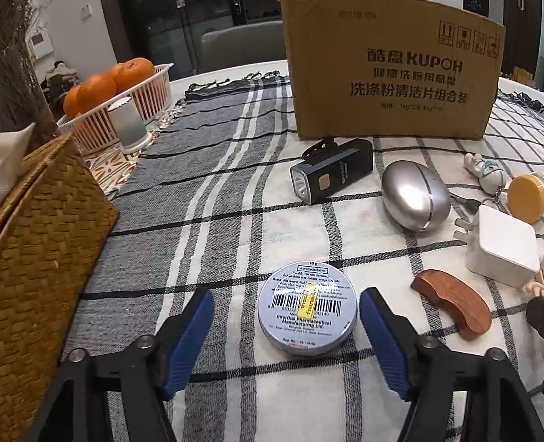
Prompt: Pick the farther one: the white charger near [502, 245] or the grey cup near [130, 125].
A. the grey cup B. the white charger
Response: A. the grey cup

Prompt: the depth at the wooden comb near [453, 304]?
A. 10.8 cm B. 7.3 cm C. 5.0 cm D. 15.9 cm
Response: A. 10.8 cm

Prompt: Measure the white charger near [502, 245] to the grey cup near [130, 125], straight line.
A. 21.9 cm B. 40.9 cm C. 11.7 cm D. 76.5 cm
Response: B. 40.9 cm

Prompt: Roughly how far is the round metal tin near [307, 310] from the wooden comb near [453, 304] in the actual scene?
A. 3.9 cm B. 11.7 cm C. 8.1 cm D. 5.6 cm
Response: C. 8.1 cm

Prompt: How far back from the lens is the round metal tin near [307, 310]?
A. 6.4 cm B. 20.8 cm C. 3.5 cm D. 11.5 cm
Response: D. 11.5 cm

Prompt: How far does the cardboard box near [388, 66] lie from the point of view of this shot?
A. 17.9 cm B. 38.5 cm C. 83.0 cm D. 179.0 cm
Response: A. 17.9 cm

